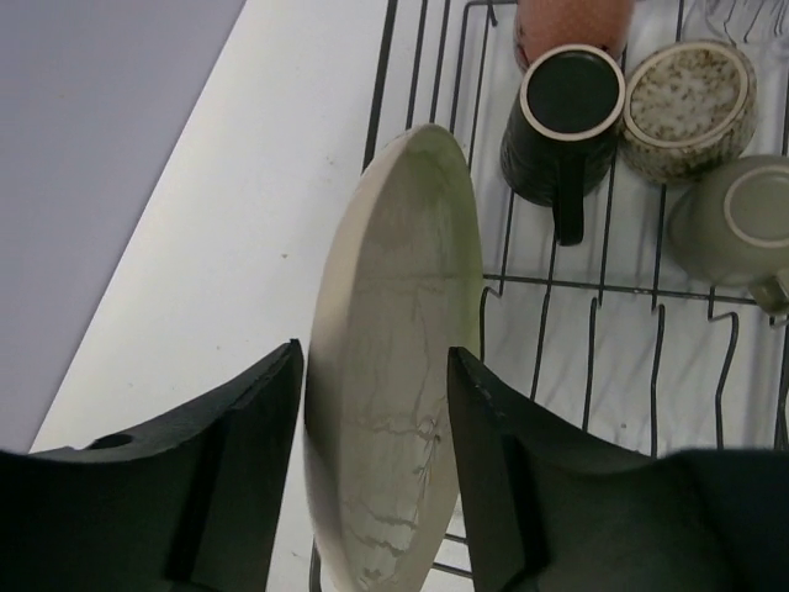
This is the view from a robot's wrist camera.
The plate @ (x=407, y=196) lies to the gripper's right.
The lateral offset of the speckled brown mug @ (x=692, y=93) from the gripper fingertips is 16.4 cm right.
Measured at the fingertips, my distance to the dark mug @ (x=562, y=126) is 16.0 cm.
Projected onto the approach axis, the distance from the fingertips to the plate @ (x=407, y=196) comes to 6.6 cm.
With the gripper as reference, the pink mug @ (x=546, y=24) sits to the right.
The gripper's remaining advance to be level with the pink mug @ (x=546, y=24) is 20.2 cm.
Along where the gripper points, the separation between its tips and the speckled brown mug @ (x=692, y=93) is 16.8 cm.
